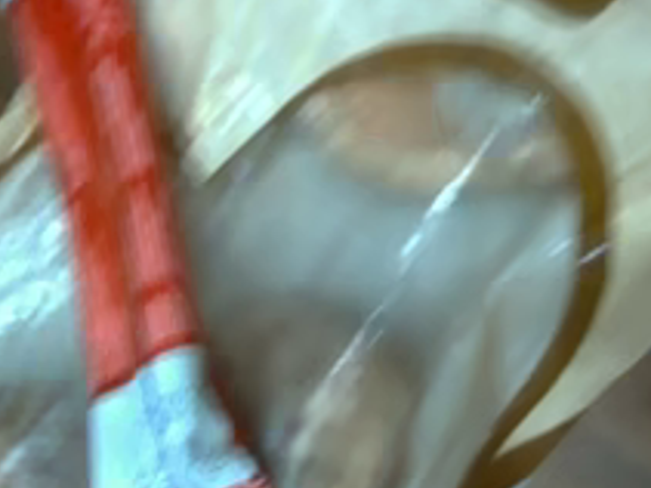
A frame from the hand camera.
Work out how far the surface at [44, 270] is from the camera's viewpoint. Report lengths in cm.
Looks like 19.2 cm.
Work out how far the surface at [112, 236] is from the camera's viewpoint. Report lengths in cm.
Looks like 17.6 cm.
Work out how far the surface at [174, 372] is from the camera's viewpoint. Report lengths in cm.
Looks like 15.9 cm.
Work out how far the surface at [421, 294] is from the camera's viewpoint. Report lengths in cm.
Looks like 16.2 cm.
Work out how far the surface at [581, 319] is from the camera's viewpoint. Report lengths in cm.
Looks like 16.6 cm.
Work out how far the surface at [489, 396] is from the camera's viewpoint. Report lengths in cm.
Looks like 16.6 cm.
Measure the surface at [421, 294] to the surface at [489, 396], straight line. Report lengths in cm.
About 2.2 cm, straight-line.
